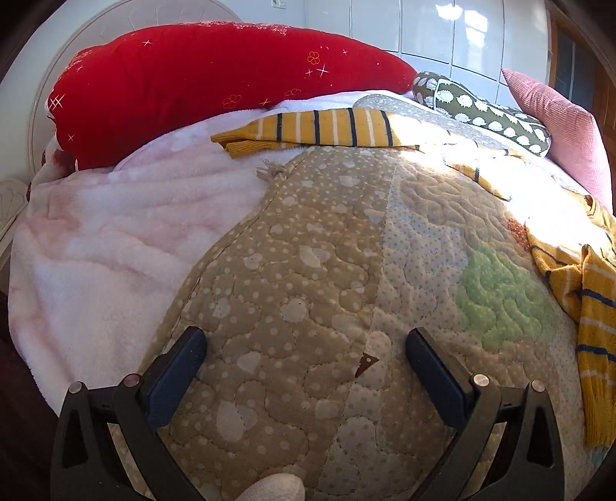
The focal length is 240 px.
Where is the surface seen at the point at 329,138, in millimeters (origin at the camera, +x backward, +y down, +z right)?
(-228, -129, 24)

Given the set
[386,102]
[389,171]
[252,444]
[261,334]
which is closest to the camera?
[252,444]

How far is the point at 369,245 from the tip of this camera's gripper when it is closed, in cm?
6.0

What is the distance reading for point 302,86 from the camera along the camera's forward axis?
39.5cm

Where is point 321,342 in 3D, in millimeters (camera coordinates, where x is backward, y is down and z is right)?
(-96, 35, 6)

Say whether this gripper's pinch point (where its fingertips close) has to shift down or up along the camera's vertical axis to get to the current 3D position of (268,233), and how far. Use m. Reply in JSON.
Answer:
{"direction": "up", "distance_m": 0.051}

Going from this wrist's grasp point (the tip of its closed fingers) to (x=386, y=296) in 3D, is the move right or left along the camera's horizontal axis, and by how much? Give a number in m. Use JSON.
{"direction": "right", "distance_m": 0.041}

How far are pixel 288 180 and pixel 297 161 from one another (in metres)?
0.03

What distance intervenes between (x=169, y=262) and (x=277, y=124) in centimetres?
17.7

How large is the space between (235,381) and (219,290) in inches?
1.93

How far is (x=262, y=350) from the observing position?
0.09 metres

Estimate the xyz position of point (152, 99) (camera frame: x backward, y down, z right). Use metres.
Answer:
(-0.261, -0.264, -0.253)

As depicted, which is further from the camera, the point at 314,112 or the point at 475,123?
the point at 475,123

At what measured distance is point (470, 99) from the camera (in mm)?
347

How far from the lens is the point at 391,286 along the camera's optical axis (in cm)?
12.1

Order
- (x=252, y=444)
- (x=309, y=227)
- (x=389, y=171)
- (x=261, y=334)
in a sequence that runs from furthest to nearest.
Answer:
1. (x=389, y=171)
2. (x=309, y=227)
3. (x=261, y=334)
4. (x=252, y=444)

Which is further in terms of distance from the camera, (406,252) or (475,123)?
(475,123)

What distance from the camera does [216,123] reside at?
1.118 feet

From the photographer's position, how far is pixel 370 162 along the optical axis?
0.708 feet

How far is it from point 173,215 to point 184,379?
147 mm

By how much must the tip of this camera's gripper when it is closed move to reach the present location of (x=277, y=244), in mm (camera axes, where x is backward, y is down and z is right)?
(-8, -43, -17)

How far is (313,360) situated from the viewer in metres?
0.09

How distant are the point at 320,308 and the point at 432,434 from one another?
3.02 inches

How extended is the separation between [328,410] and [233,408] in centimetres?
3.6

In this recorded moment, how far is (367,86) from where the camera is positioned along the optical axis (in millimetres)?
464

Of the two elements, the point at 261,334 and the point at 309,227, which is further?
the point at 309,227

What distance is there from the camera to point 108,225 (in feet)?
0.52
